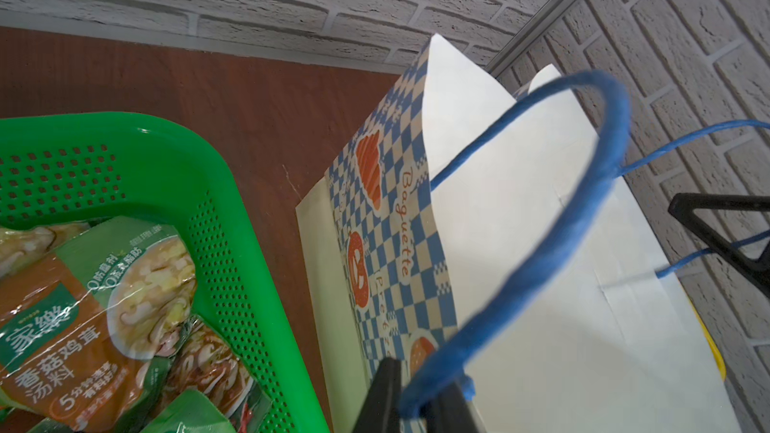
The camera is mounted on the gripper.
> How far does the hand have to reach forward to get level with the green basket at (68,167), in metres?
That'd be 0.149 m.
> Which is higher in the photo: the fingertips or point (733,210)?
In the photo, point (733,210) appears higher than the fingertips.
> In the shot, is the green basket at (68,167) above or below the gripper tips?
The green basket at (68,167) appears above the gripper tips in the shot.
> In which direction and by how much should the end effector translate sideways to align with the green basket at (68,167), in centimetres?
My estimate is 25.1 cm to the left.
